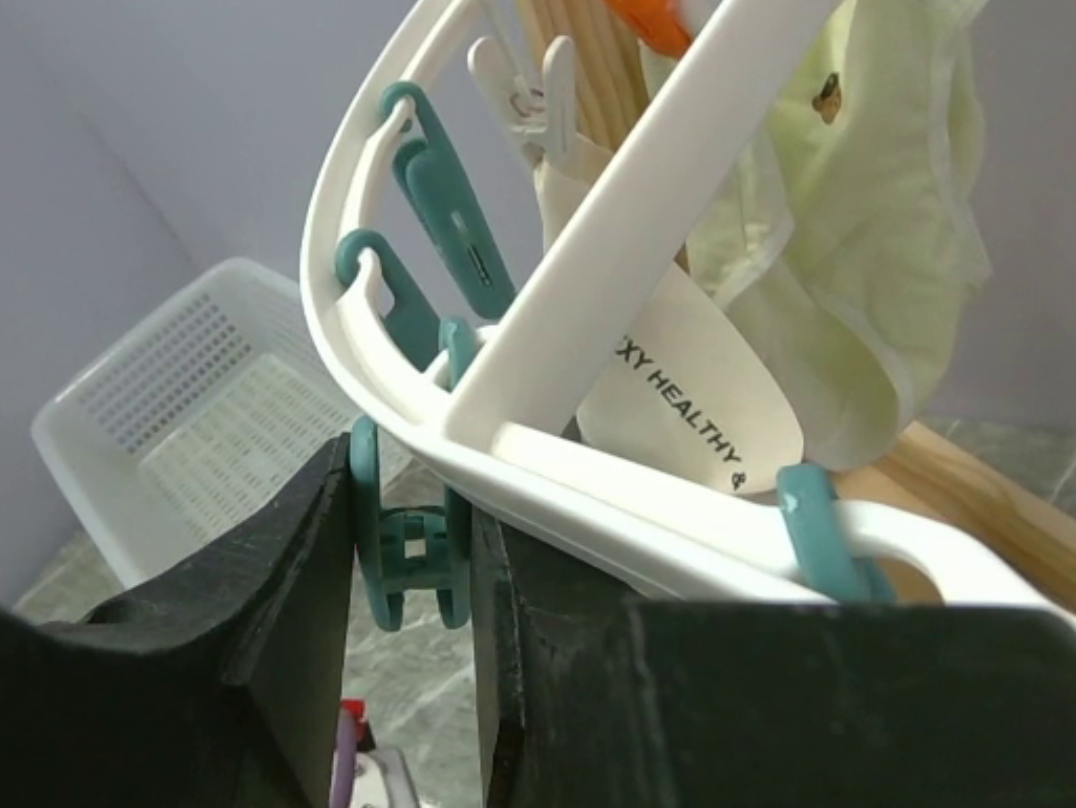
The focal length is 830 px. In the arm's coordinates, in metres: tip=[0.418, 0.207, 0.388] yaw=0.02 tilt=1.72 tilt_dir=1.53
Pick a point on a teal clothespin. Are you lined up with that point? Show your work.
Teal clothespin: pixel (414, 324)
Where the gripper would land if lowered vertically: (413, 463)
Offset right in the picture ≈ 0.005 m
Offset up in the picture ≈ 0.027 m
Picture right, in the arm's axes = (cos(yaw), sin(yaw)) = (cos(0.02), sin(0.02)) = (1.000, 0.020)
Picture up, in the arm's axes = (-sin(yaw), cos(yaw)) = (-0.020, 1.000)
Move = offset right · picture right + offset up · picture up = 0.005 · (1.000, 0.020) + 0.027 · (-0.020, 1.000) = (0.004, 0.027) m
Goal = tip + move = (0.418, 0.207) + (0.004, 0.027) = (0.422, 0.234) m
Distance to move = √(0.004² + 0.027²) = 0.027 m
Lined up (within 0.02 m)? 0.027 ≥ 0.02, so no
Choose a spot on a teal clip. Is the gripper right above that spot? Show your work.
Teal clip: pixel (428, 171)
Where the gripper would land if lowered vertically: (413, 463)
Offset right in the picture ≈ 0.007 m
Offset up in the picture ≈ 0.084 m
Picture right, in the arm's axes = (cos(yaw), sin(yaw)) = (cos(0.02), sin(0.02)) = (1.000, 0.020)
Picture up, in the arm's axes = (-sin(yaw), cos(yaw)) = (-0.020, 1.000)
Move = offset right · picture right + offset up · picture up = 0.007 · (1.000, 0.020) + 0.084 · (-0.020, 1.000) = (0.005, 0.084) m
Goal = tip + move = (0.418, 0.207) + (0.005, 0.084) = (0.423, 0.291) m
Distance to move = √(0.005² + 0.084²) = 0.084 m
Lined up (within 0.02 m)? 0.084 ≥ 0.02, so no
